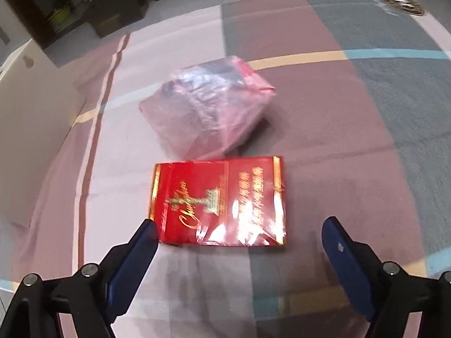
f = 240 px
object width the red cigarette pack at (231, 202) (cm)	5.3
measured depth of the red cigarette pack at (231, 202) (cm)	13.9
